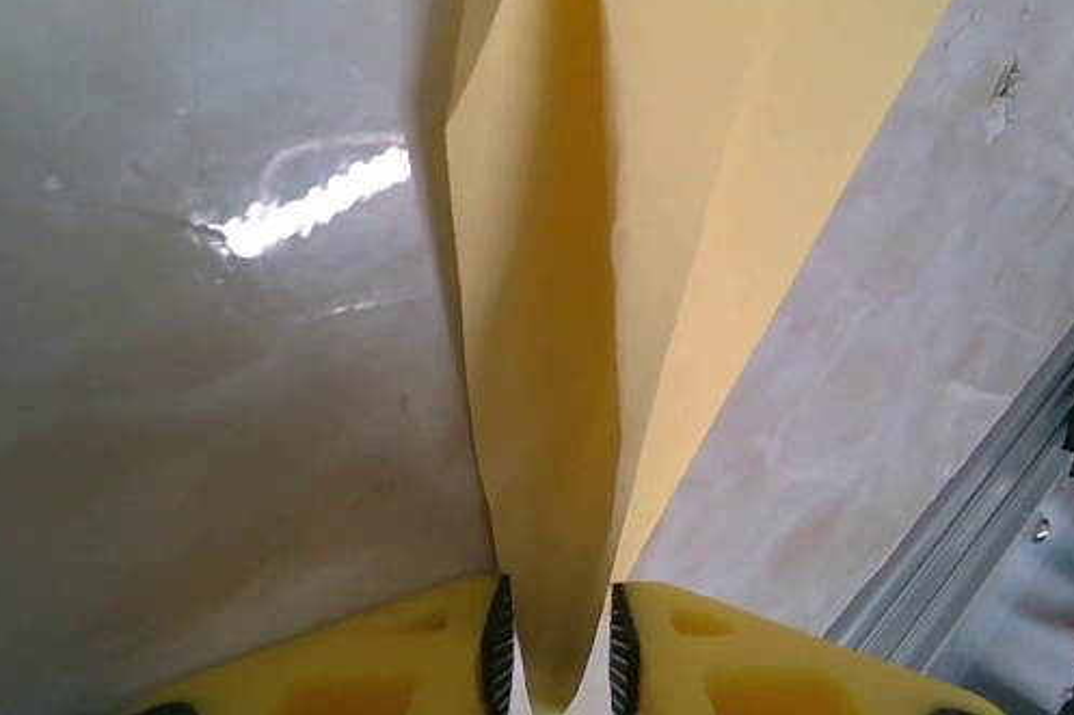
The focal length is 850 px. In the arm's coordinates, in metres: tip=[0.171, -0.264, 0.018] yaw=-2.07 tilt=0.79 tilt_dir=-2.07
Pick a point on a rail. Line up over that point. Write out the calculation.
Rail: at (1003, 476)
Going straight down, the gripper lands at: (560, 617)
Error right in the picture ≈ 0.195 m
Error up in the picture ≈ -0.085 m (measured in the arm's xy plane; from this camera angle, the point appears above the landing spot)
Picture right, in the arm's axes = (cos(yaw), sin(yaw)) = (cos(-2.07), sin(-2.07)) = (-0.479, -0.878)
Picture up, in the arm's axes = (-sin(yaw), cos(yaw)) = (0.878, -0.479)
Move = error right · picture right + error up · picture up = 0.195 · (-0.479, -0.878) + (-0.085) · (0.878, -0.479) = (-0.168, -0.130) m
Target = tip + move = (0.171, -0.264) + (-0.168, -0.130) = (0.003, -0.394) m
Distance to move = √((-0.168)² + (-0.130)²) = 0.212 m
Already lined up (within 0.02 m)? 0.212 ≥ 0.02, so no
